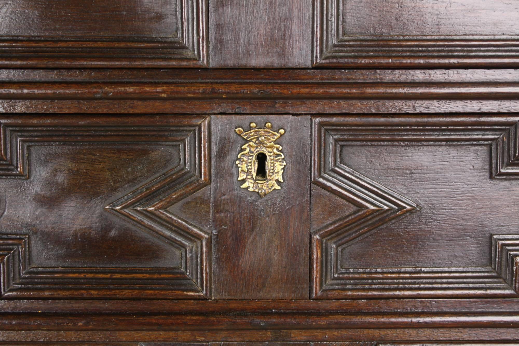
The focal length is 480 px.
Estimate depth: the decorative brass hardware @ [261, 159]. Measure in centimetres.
50.4

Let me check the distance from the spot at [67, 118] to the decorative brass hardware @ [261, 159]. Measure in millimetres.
202

